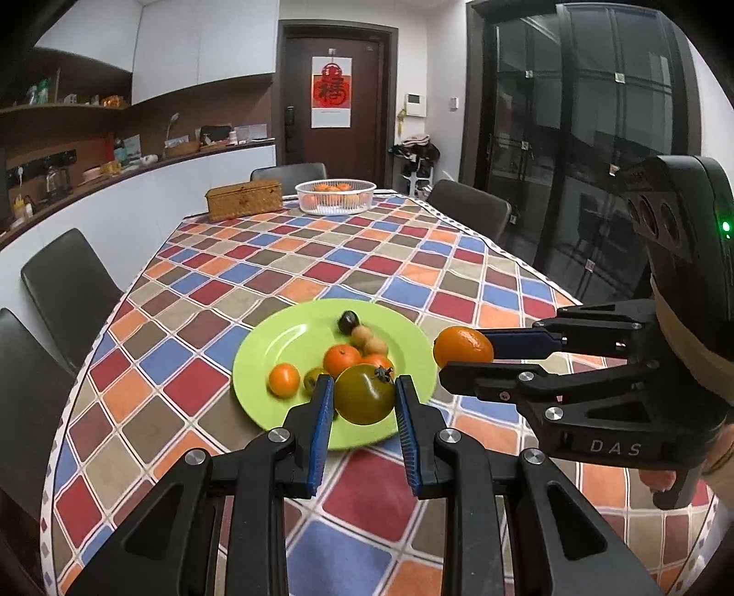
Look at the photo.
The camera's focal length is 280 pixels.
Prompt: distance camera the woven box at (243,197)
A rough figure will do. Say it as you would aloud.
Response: Seventy-nine centimetres

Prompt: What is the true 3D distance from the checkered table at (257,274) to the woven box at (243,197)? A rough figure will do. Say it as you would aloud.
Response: Forty-six centimetres

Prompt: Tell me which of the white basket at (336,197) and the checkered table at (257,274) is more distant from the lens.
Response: The white basket

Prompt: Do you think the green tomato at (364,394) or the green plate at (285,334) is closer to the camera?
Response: The green tomato

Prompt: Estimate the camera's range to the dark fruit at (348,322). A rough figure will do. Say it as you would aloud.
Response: Thirty-four centimetres

